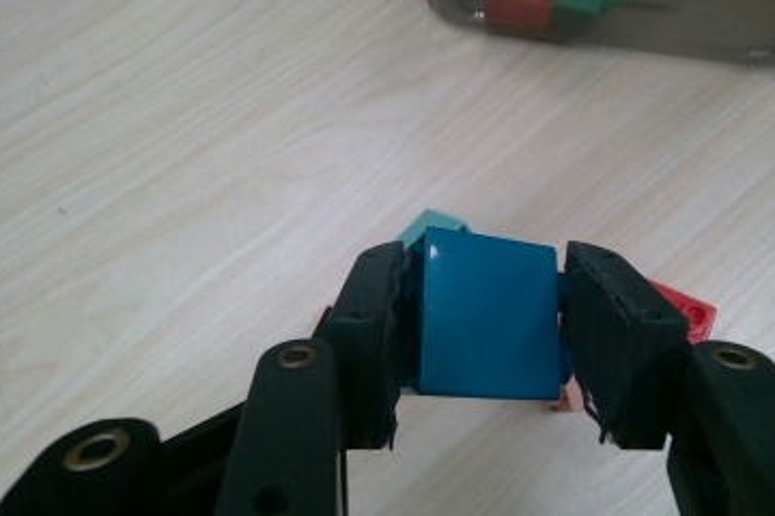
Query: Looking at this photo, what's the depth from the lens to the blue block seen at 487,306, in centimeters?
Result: 9.5
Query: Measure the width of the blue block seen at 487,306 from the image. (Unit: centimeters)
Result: 2.9
